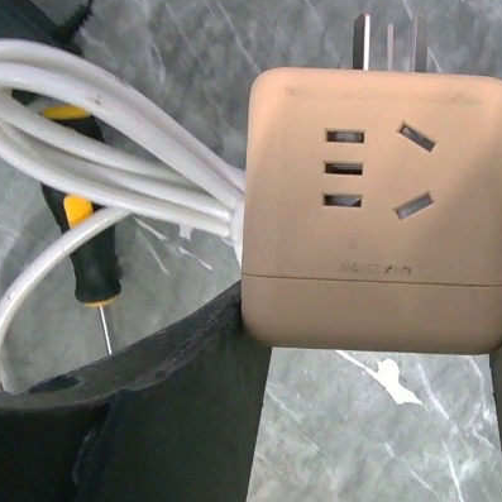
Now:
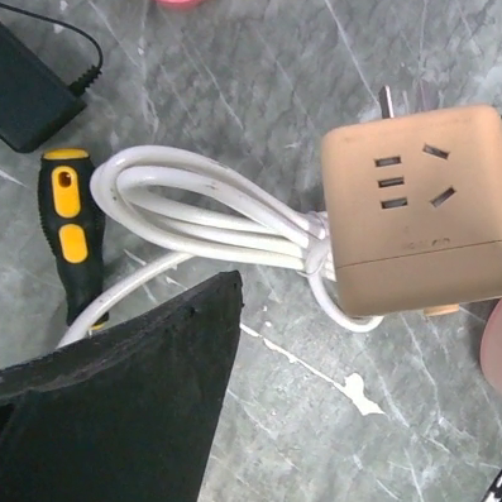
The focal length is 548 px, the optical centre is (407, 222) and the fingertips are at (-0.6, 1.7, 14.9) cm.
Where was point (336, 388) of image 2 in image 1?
[368, 374]
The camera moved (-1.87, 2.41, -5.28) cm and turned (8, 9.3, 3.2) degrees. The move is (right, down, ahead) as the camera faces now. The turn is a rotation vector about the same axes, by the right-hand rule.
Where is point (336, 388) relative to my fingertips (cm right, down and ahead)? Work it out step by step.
Same point in image 1: (368, 374)
Lens distortion: small
With the camera's turn undone = (368, 374) rotated by (-8, -9.3, -3.2) degrees = (284, 470)
Disparity in y = 470 - 388 = 82 px
Pixels from centre = 470 - 222 = 248 px
Depth = (focal length * move down - pixels from centre * move ahead) / disparity = (548 * 2.41 - 248 * (-5.28)) / 82 = (1320.68 - (-1309.44)) / 82 = 2630.12 / 82 = 32.1 cm
Right of the camera = (x - centre x) * depth / focal length = (336 - 407) * 32.1 / 548 = -4.2 cm
Down from the camera = (y - centre y) * depth / focal length = (388 - 222) * 32.1 / 548 = 9.7 cm
Offset = (right, down, depth) - fingertips = (-4.2, 9.7, 32.1) - (-0.6, 1.7, 14.9) = (-3.6, 8.0, 17.2) cm
Between the fingers? no
